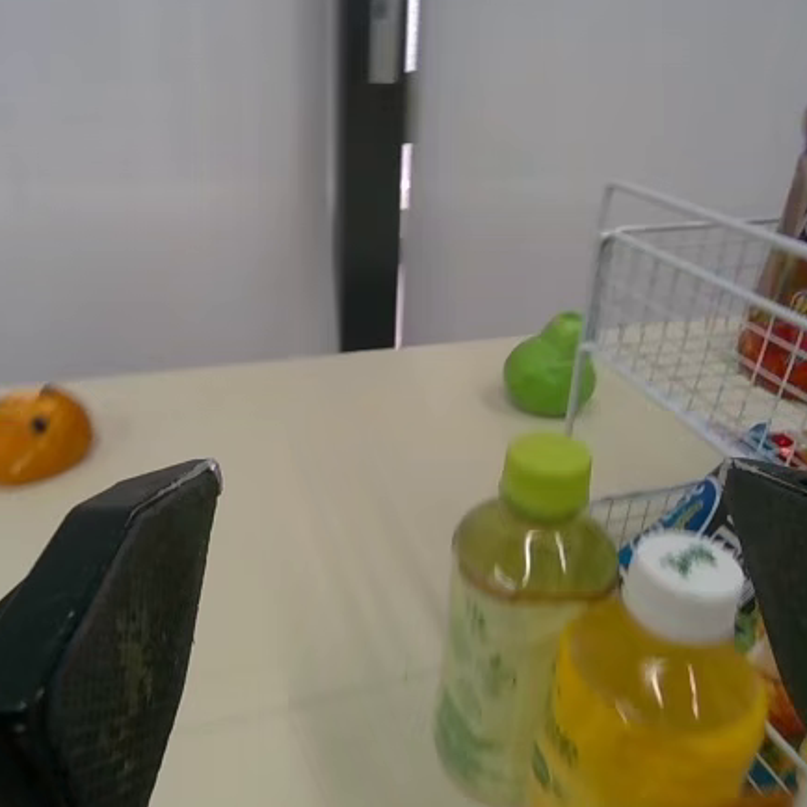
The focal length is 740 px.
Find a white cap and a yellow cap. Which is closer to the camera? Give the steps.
White cap: pixel (681, 588), depth ≈ 18.0 cm
Yellow cap: pixel (549, 465), depth ≈ 24.9 cm
Comparison: 18.0 < 24.9
Answer: white cap
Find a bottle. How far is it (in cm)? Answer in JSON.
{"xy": [532, 558], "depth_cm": 25.2}
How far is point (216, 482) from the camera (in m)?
0.102
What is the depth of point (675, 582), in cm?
18.1
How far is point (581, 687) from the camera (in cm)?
19.3
